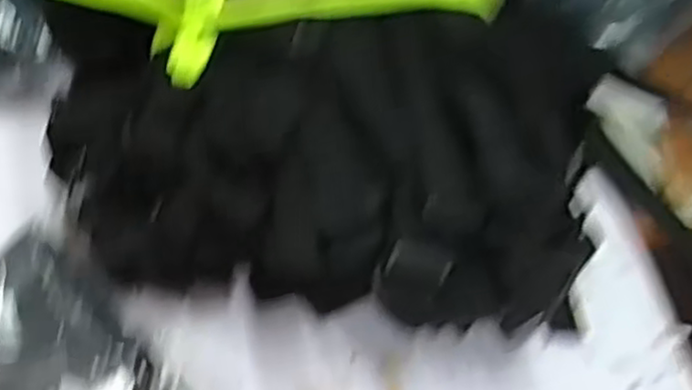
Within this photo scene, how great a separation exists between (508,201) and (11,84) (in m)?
0.329

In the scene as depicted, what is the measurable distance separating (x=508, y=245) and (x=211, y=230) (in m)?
0.165

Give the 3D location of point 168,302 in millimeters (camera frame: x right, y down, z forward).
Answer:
(-115, 70, 458)

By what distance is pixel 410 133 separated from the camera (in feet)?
1.394

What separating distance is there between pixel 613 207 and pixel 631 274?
0.047m

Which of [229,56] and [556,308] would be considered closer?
[229,56]

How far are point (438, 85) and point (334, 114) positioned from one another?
2.25 inches

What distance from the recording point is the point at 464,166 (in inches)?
16.60

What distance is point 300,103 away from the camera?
413mm

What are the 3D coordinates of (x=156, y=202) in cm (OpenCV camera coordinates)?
(-10.5, 0.4, 39.3)

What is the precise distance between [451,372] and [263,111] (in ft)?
0.687

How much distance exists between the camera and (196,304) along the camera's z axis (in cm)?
46.5

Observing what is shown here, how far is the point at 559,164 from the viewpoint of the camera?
45.7 centimetres

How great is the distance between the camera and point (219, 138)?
1.302 feet

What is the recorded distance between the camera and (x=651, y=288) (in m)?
0.558

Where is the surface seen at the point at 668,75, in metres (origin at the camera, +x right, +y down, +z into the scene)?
(0.229, -0.088, 0.631)

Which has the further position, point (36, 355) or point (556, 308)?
point (556, 308)

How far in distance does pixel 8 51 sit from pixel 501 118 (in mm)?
319

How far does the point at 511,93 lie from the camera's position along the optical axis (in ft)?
1.461

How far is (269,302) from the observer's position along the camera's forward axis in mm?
482
